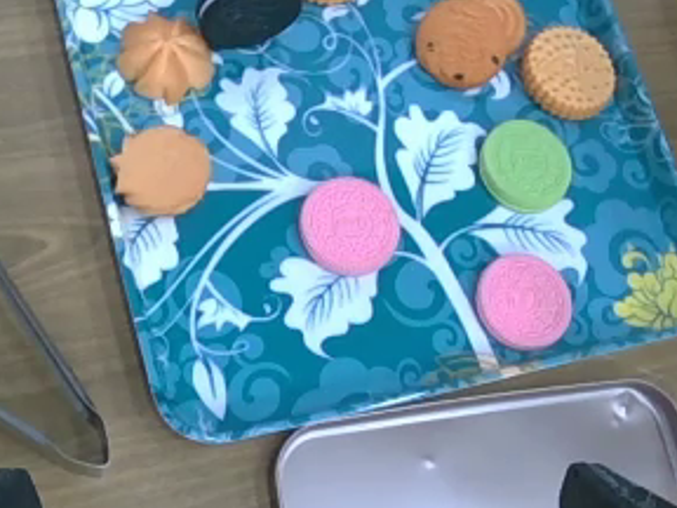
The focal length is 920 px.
> Is the tan cookie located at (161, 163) less wide than 2 cm? Answer yes or no.
No.
> In the image, going from the teal tray located at (259, 339) to the tan cookie, is the direction up or down?
up
